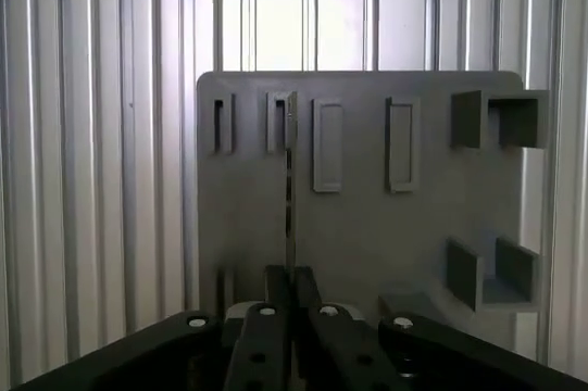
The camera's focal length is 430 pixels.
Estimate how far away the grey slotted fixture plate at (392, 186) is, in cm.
27.8
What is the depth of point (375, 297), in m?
0.275
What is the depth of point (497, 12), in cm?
27.9
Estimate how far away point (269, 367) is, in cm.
8.1
